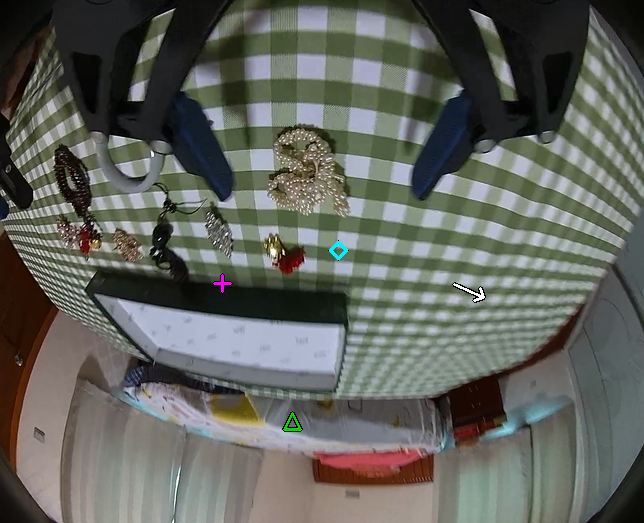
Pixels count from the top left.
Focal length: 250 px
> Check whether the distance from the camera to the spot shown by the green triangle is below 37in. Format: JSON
{"value": true}
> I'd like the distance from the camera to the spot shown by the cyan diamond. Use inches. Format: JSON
{"value_in": 7.3}
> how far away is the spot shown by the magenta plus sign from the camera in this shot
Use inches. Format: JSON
{"value_in": 8.7}
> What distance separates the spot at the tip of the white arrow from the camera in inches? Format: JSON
{"value_in": 8.5}
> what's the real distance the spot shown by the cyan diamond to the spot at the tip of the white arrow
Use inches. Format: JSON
{"value_in": 6.5}
